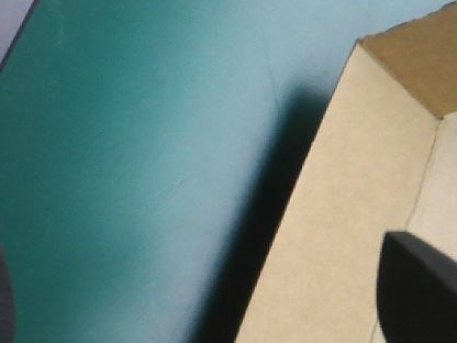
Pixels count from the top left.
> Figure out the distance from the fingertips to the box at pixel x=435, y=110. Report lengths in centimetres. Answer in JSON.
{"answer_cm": 31.2}
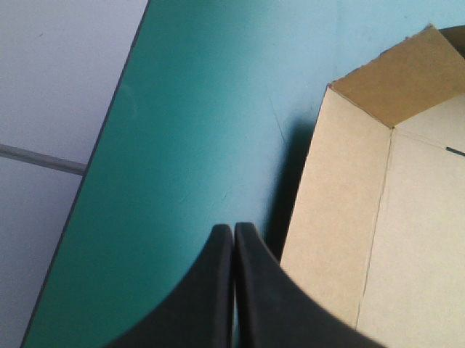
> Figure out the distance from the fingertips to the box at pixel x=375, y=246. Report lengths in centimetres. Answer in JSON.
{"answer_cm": 26.6}
